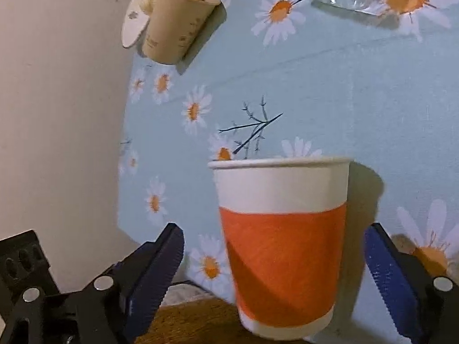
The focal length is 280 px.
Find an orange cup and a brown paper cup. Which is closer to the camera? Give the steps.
Orange cup: at (282, 211), depth ≈ 11.2 cm
Brown paper cup: at (182, 5), depth ≈ 23.4 cm
Depths: 11.2 < 23.4
Closer: orange cup
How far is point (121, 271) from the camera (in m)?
0.076
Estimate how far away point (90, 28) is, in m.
0.587
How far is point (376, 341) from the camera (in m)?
0.130
